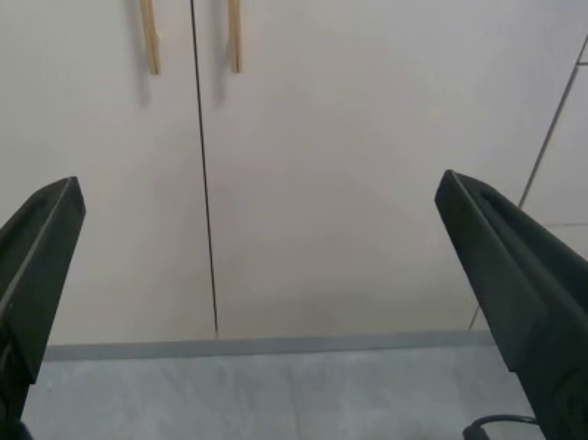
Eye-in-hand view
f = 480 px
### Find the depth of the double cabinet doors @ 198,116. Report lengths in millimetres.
Approximately 510mm.

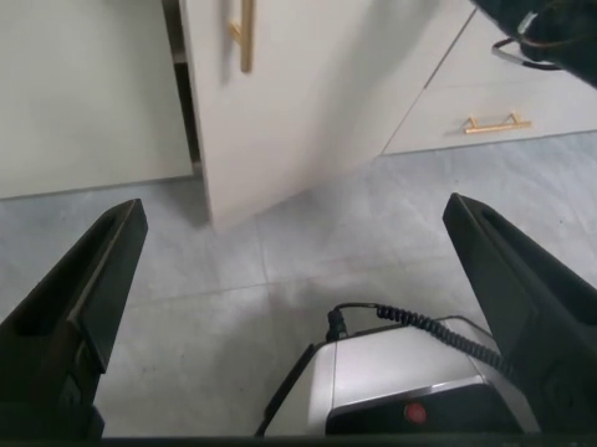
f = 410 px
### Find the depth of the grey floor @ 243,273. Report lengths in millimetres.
Approximately 866mm.

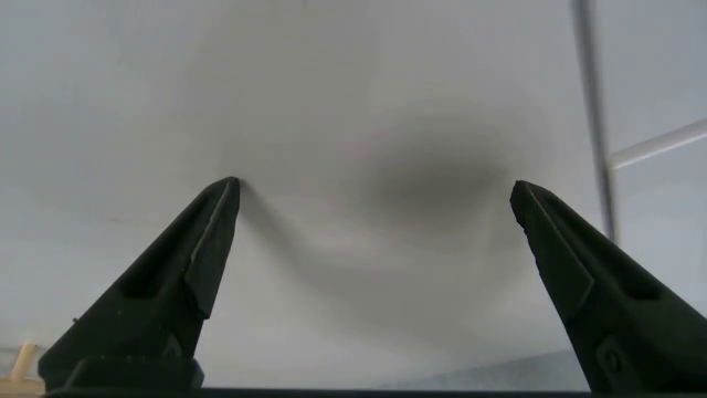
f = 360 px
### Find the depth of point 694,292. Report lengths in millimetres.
Approximately 256mm.

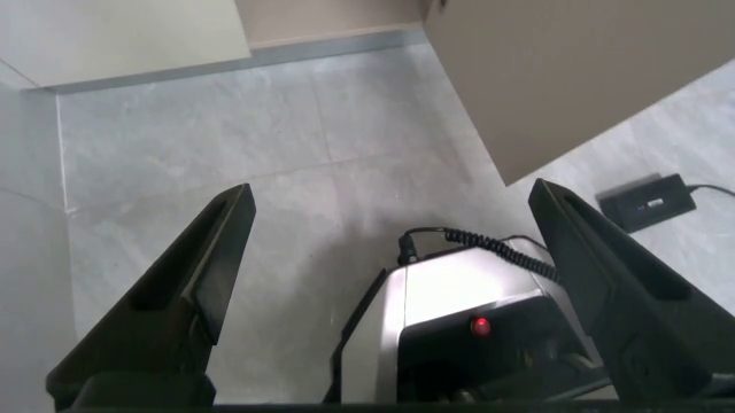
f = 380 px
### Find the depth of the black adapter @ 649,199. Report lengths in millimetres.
Approximately 874mm.

